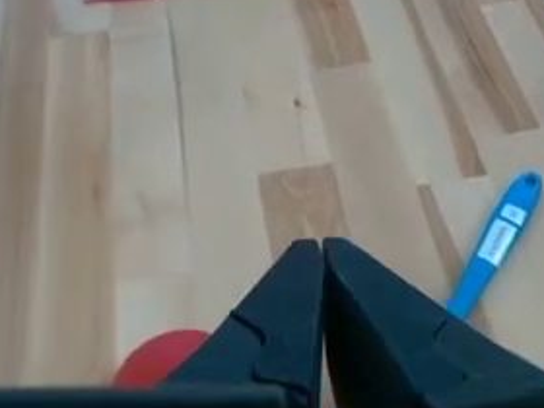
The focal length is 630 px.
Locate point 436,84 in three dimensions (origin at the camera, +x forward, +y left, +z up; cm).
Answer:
(40.8, -10.7, 7.8)

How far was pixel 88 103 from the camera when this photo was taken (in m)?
0.414

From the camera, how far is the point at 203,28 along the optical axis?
0.445m

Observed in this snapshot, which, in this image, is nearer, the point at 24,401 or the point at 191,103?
the point at 24,401

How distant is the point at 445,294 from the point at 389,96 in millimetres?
137

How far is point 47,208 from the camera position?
1.231ft

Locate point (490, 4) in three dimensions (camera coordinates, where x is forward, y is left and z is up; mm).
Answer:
(443, -157, 143)

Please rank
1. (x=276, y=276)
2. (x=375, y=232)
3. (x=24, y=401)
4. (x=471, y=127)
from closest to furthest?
(x=24, y=401)
(x=276, y=276)
(x=375, y=232)
(x=471, y=127)

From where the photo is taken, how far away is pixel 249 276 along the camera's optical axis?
347 millimetres

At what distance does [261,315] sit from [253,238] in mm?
283

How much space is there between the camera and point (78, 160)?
392mm

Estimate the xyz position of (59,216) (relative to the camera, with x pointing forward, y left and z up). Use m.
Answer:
(0.372, 0.126, -0.007)

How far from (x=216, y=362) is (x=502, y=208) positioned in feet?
1.019

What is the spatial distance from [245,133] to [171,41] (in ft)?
0.325

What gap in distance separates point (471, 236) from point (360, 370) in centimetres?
29.0

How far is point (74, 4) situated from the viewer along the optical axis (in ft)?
1.524

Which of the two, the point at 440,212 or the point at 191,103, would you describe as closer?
the point at 440,212

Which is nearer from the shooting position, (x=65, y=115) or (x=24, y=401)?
(x=24, y=401)

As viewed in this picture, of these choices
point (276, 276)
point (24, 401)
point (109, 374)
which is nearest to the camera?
point (24, 401)

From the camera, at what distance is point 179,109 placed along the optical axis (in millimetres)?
408

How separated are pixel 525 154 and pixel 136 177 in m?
0.235

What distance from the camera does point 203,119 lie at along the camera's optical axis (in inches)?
15.90

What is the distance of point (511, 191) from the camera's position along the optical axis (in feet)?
1.159
